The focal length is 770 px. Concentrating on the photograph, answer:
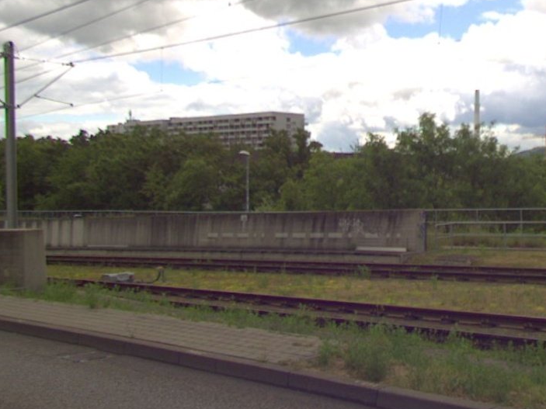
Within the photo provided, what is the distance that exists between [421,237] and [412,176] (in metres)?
10.8

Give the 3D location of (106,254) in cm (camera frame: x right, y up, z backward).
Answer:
(-665, -201, -3261)

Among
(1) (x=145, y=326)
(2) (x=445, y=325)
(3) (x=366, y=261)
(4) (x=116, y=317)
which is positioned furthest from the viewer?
(3) (x=366, y=261)

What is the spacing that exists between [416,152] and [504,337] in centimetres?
2234

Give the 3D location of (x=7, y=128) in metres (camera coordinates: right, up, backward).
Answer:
(-9.01, 2.55, -28.09)

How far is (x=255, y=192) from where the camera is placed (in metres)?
77.3

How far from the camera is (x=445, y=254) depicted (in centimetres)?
2296

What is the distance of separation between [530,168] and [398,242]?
1034cm

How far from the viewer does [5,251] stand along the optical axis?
49.7ft

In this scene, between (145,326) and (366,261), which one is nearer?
(145,326)

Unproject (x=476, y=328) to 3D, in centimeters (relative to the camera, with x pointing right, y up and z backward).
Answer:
(317, -188, -1172)

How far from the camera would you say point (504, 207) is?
3424cm

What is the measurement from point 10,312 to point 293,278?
34.6 feet

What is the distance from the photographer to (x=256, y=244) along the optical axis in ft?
89.8

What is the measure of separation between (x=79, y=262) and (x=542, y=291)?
21.0 m

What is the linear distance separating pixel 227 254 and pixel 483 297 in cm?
1411

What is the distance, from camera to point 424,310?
45.7ft

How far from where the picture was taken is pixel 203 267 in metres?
24.3

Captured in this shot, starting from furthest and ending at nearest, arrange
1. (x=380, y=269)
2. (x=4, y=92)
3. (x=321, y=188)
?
1. (x=321, y=188)
2. (x=4, y=92)
3. (x=380, y=269)

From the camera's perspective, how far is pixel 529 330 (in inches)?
434

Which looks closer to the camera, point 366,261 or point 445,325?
point 445,325

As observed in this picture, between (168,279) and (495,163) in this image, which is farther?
(495,163)

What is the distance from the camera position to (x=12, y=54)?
28.2m
